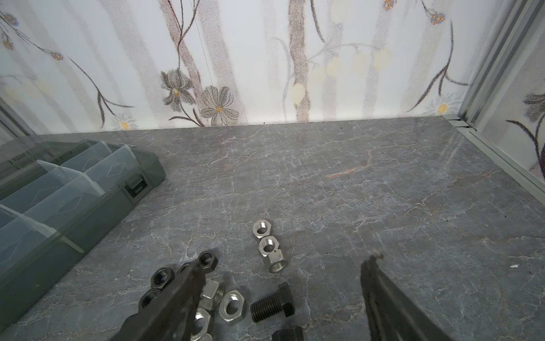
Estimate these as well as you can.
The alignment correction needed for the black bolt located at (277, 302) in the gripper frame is 0.1cm to the left and 10.4cm down.
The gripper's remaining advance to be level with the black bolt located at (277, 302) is 4.8cm.
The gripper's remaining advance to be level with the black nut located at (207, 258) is 10.3cm.
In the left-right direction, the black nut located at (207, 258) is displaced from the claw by 8.9cm to the left.
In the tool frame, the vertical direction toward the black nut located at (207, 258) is down.
